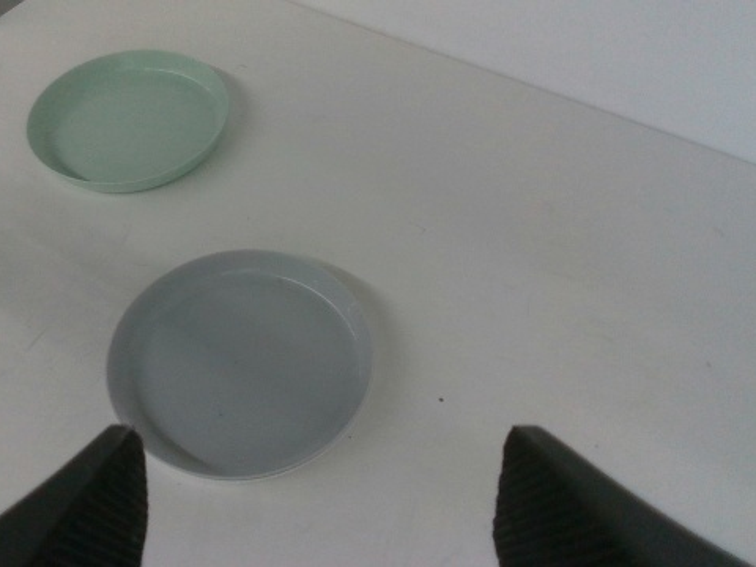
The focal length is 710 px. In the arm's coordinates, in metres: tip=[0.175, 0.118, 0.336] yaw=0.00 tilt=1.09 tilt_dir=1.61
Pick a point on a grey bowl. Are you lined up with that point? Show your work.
Grey bowl: pixel (241, 361)
Going straight down, the gripper lands: below the picture
Error right in the picture ≈ -0.062 m
Error up in the picture ≈ 0.244 m
Picture right, in the arm's axes = (cos(yaw), sin(yaw)) = (cos(0.00), sin(0.00)) = (1.000, 0.000)
Picture up, in the arm's axes = (-sin(yaw), cos(yaw)) = (0.000, 1.000)
Move = error right × picture right + error up × picture up = -0.062 × (1.000, 0.000) + 0.244 × (0.000, 1.000) = (-0.062, 0.244) m
New position = tip + move = (0.175, 0.118) + (-0.062, 0.244) = (0.113, 0.362) m
Distance to move = √((-0.062)² + 0.244²) = 0.252 m
Lined up (within 0.02 m)? 0.252 ≥ 0.02, so no
